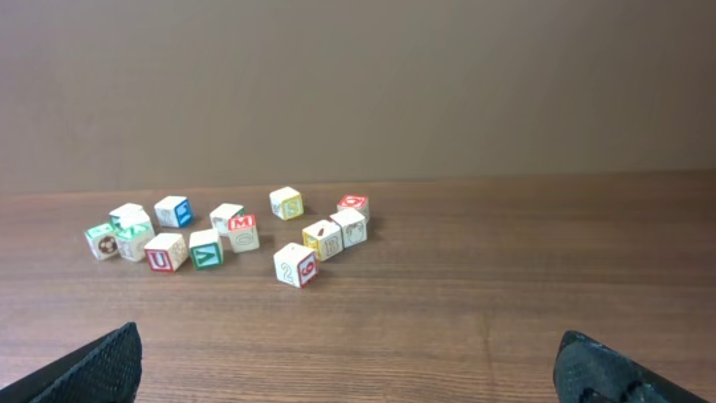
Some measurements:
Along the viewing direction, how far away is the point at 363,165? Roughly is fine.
I'd say 64 centimetres.

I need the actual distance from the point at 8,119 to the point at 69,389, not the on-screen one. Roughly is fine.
My estimate is 77 centimetres.

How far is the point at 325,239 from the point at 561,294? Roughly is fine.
Just about 23 centimetres.

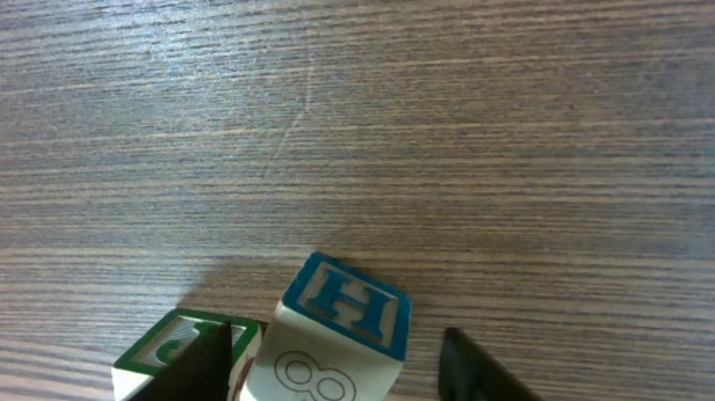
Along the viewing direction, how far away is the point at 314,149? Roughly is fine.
I'd say 12 centimetres.

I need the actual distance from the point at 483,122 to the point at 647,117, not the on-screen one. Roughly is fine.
My estimate is 4 centimetres.

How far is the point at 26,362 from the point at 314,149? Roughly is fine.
Just about 14 centimetres.

